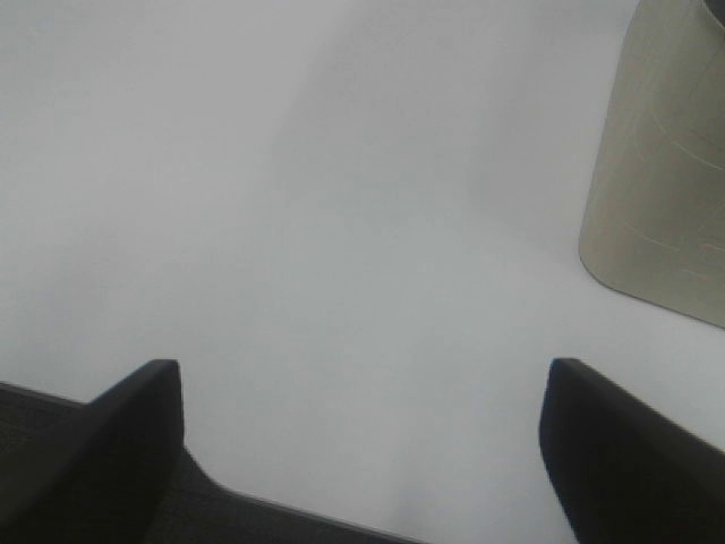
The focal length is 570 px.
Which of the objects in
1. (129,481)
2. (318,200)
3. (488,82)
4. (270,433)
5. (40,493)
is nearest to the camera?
(40,493)

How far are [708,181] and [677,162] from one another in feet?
0.056

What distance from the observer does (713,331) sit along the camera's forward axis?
1.239 feet

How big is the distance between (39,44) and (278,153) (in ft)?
0.791

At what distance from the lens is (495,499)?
1.025 feet

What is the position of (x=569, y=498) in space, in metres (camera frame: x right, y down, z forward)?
(0.039, 0.047, 0.109)

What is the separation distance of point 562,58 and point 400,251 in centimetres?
27.1

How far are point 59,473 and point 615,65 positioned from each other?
56.3 centimetres

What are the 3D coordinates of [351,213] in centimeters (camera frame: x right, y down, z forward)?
(-0.8, -2.9, 41.4)

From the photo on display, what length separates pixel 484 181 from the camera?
43.9cm

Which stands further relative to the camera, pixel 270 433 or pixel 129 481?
pixel 270 433

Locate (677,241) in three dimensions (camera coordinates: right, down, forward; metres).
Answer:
(0.181, -0.006, 0.329)

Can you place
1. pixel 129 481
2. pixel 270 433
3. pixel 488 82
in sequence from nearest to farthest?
pixel 129 481, pixel 270 433, pixel 488 82

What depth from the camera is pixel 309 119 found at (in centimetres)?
46.4

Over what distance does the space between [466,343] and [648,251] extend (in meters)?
0.123

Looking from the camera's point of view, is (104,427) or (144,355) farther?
(144,355)

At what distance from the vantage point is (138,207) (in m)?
0.404

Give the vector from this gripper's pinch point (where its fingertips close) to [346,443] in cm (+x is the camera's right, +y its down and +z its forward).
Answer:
(-1.0, 7.8, 20.3)

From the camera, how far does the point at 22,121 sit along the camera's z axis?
0.443 m

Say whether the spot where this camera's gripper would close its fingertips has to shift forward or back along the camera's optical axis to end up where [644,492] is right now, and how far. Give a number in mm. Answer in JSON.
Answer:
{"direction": "back", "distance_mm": 36}

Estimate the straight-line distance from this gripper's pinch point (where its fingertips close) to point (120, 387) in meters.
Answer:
0.048

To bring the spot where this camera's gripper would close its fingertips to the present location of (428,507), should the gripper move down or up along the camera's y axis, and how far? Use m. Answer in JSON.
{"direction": "down", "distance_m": 0.106}

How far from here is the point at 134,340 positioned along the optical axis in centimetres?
34.9

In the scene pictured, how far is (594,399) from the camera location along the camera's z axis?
99mm

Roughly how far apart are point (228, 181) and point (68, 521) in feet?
1.195

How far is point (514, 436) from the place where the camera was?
1.088 ft

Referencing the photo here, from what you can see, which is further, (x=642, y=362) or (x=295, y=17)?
(x=295, y=17)
